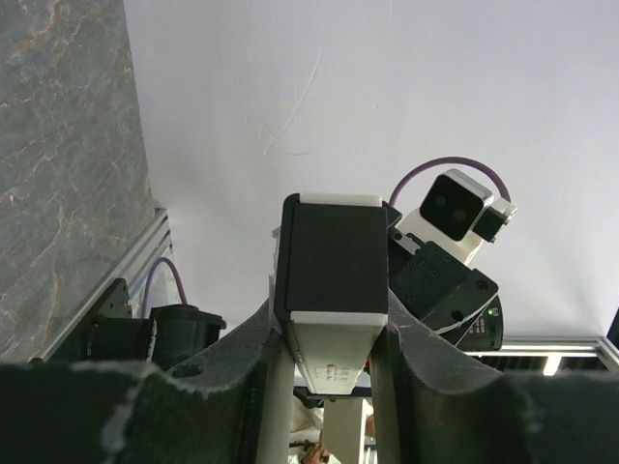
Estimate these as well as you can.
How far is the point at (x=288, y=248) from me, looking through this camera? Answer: Around 8.7 cm
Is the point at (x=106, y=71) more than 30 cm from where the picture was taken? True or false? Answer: True
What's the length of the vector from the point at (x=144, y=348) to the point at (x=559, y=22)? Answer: Around 75.2 cm
